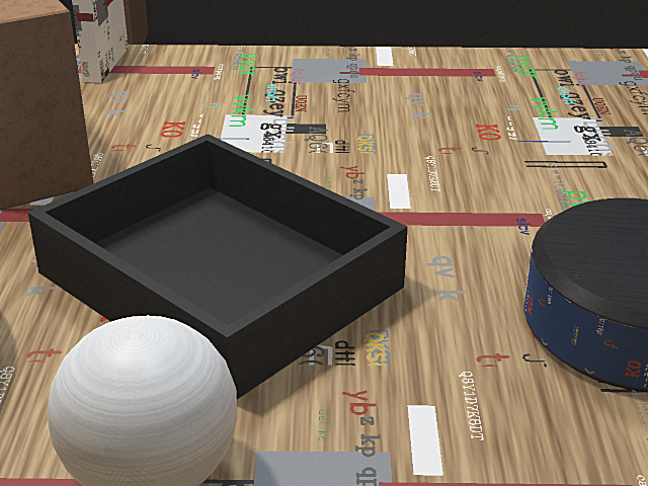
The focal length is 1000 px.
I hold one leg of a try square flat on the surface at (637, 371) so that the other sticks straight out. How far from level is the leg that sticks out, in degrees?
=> 0
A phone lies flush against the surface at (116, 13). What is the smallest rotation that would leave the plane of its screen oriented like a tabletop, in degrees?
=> 90
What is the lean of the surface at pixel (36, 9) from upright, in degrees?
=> 89
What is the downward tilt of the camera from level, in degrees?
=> 33
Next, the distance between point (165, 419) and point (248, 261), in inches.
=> 5.6
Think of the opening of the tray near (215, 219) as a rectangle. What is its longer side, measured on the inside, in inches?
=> 4.2
